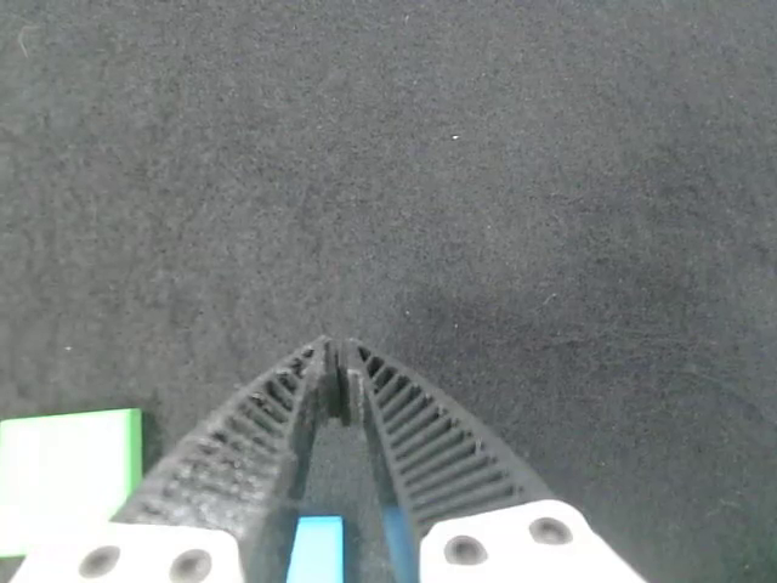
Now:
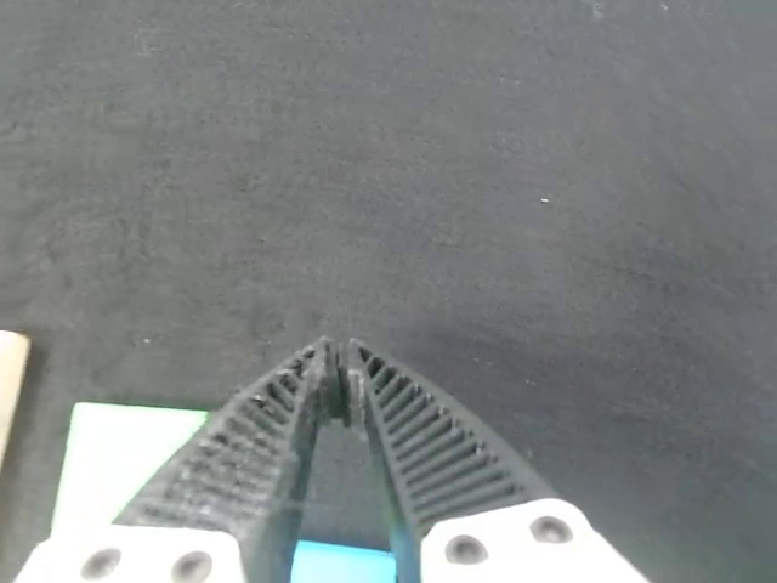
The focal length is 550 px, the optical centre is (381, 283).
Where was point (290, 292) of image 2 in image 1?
[210, 276]
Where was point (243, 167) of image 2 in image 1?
[145, 154]
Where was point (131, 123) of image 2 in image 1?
[27, 128]
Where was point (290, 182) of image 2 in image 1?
[197, 163]
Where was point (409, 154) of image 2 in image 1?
[318, 115]
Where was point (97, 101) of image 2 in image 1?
out of view
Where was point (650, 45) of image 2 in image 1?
out of view
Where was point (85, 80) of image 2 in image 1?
out of view
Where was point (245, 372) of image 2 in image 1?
[173, 365]
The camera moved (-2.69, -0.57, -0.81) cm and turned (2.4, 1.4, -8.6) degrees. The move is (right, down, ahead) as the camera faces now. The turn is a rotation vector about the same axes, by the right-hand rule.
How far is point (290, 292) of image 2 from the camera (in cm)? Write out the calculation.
Same point in image 1: (210, 276)
Lens distortion: small
With the camera's turn undone = (210, 276) rotated by (-2.4, -1.4, 8.6) degrees = (197, 272)
Disparity in x = 197 - 290 = -93 px
Pixels from centre = 197 - 381 = -184 px
Depth = (focal length * move right - pixels from centre * move ahead) / disparity = (550 * (-2.69) - (-184) * (-0.81)) / (-93) = (-1479.5 - 149.04) / (-93) = -1628.54 / (-93) = 17.5 cm
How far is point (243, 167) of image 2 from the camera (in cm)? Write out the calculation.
Same point in image 1: (145, 154)
Lens distortion: small
With the camera's turn undone = (145, 154) rotated by (-2.4, -1.4, 8.6) degrees = (152, 142)
Disparity in x = 152 - 243 = -91 px
Pixels from centre = 152 - 381 = -229 px
Depth = (focal length * move right - pixels from centre * move ahead) / disparity = (550 * (-2.69) - (-229) * (-0.81)) / (-91) = (-1479.5 - 185.49) / (-91) = -1664.99 / (-91) = 18.3 cm
